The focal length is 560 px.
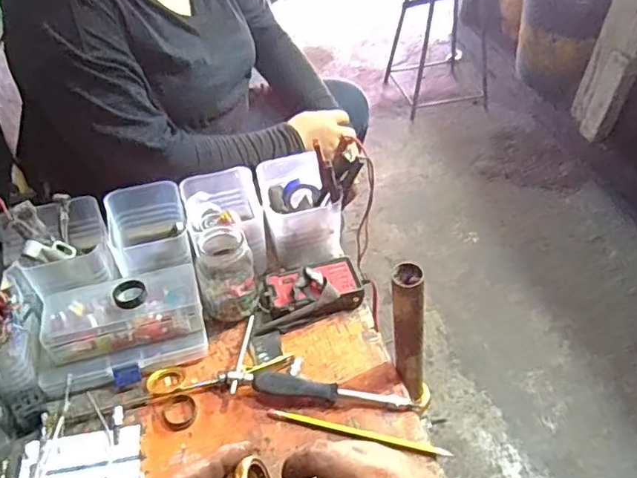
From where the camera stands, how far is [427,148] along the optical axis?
1667mm

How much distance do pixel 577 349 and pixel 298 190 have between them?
763 mm

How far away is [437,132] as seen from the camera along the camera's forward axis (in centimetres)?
172.4

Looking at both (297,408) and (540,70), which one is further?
(540,70)

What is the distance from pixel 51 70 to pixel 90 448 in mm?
455

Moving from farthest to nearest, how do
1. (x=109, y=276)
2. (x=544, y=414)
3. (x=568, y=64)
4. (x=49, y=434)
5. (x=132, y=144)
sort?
(x=568, y=64)
(x=544, y=414)
(x=132, y=144)
(x=109, y=276)
(x=49, y=434)

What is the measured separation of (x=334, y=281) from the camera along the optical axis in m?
0.65

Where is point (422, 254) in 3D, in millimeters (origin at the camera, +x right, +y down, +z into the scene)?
(247, 37, 1360)

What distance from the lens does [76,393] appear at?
1.845 feet

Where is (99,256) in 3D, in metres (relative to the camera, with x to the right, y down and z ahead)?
(-0.244, 0.019, 0.619)

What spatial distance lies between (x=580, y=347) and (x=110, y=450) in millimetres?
968

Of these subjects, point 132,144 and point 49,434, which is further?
point 132,144

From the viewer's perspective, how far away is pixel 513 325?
1.23 meters

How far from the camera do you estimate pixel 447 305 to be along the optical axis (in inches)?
49.34

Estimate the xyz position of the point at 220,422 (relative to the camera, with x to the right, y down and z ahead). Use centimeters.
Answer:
(-9.7, 18.1, 55.2)

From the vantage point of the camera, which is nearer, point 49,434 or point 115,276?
point 49,434

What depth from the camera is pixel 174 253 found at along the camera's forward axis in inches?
24.57

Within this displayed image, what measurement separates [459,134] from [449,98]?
26.6 cm

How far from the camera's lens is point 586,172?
61.05 inches

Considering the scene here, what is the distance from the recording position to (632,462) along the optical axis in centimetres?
100.2

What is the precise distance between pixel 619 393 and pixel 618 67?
0.83m

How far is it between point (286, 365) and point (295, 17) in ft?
7.27

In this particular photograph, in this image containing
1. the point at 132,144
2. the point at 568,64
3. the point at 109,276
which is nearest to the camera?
the point at 109,276
